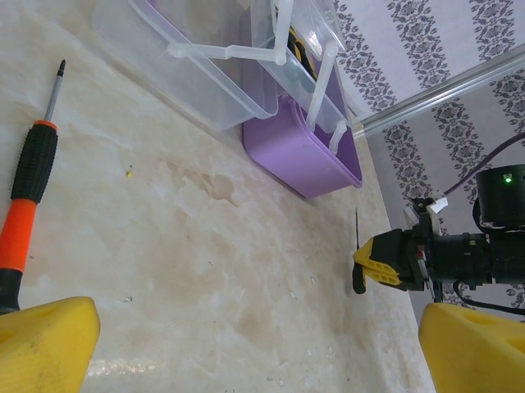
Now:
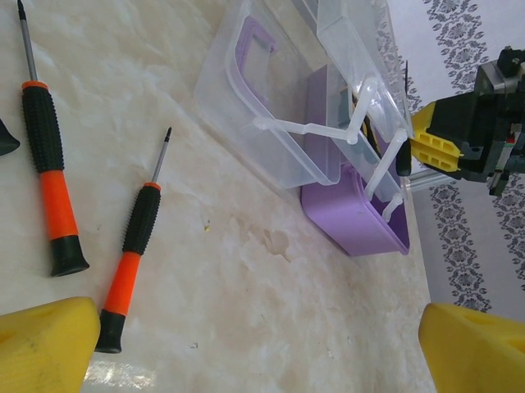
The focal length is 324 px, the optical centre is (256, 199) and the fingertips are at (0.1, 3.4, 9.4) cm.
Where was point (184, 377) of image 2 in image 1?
[118, 334]
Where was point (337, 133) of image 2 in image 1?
[264, 53]
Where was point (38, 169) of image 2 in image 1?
out of view
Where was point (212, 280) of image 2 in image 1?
[143, 229]
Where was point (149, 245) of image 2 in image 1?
[48, 192]
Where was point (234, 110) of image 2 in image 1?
[144, 41]
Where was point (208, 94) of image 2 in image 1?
[109, 22]
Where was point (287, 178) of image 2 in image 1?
[224, 119]
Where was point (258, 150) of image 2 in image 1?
[183, 87]
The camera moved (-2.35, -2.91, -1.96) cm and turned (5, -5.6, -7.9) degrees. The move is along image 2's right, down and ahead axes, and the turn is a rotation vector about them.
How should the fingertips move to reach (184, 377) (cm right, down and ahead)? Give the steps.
Match in image 1: (118, 334)
Lens distortion: small
With the camera's turn undone = (118, 334) rotated by (-5, 5.6, 7.9) degrees = (131, 344)
Disparity in x = 131 - 184 = -53 px
Pixels from centre = 131 - 256 = -125 px
Depth = (focal length · move right - pixels from centre · move ahead) / disparity = (324 · (-2.35) - (-125) · (-1.96)) / (-53) = (-761.4 - 245) / (-53) = -1006.4 / (-53) = 19.0 cm
Right of the camera ≈ -4.3 cm
Down from the camera ≈ 10.6 cm
From the fingertips = (right, down, depth) - fingertips = (-4.3, 10.6, 19.0) - (0.1, 3.4, 9.4) = (-4.4, 7.2, 9.6) cm
Between the fingers? no
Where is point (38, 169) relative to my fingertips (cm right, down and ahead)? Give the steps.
Match in image 1: out of view, so can't triangulate
Estimated depth ≈ 14.9 cm
Right of the camera ≈ -10.2 cm
Down from the camera ≈ -1.4 cm
From the fingertips = (right, down, depth) - fingertips = (-10.2, -1.4, 14.9) - (0.1, 3.4, 9.4) = (-10.3, -4.8, 5.5) cm
Between the fingers? no
